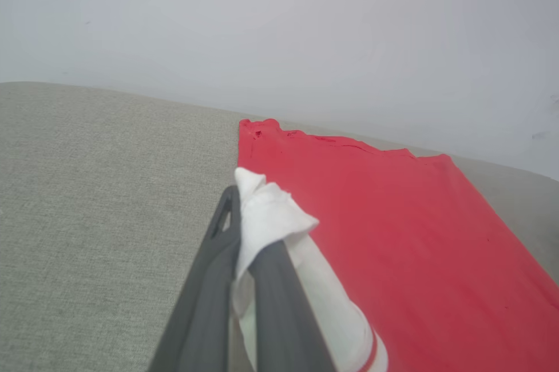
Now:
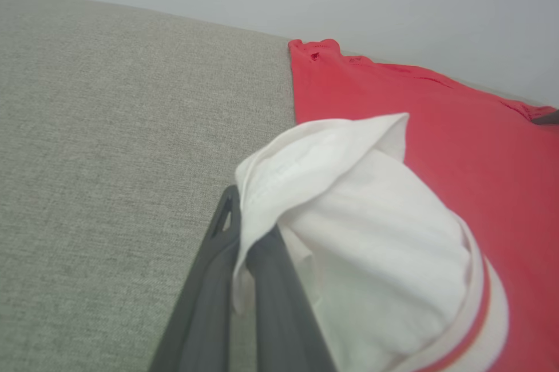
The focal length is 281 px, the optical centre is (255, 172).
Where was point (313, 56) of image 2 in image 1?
[257, 133]
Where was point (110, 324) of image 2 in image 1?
[90, 349]
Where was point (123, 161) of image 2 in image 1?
[102, 230]
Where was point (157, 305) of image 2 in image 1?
[123, 334]
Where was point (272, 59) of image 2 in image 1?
[224, 137]
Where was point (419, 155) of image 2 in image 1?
[331, 213]
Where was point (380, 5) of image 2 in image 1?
[320, 81]
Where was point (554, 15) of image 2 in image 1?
[462, 83]
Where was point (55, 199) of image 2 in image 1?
[51, 261]
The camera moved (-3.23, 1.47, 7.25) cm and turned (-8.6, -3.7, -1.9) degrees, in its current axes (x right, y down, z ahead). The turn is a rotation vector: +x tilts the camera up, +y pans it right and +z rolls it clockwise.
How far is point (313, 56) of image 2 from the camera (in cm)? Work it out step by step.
In image 1: (257, 133)
Lens distortion: small
Corrected for the turn = (257, 133) rotated by (8.6, 3.7, 1.9) degrees = (278, 89)
Disparity in x = 278 - 313 = -35 px
Pixels from centre = 278 - 255 = 23 px
Depth = (focal length * move right - pixels from centre * move ahead) / disparity = (281 * (-3.23) - 23 * 7.25) / (-35) = (-907.63 - 166.75) / (-35) = -1074.38 / (-35) = 30.7 cm
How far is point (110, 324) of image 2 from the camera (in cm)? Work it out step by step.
In image 1: (90, 349)
Lens distortion: too large to triangulate
Estimated depth: about 11.7 cm
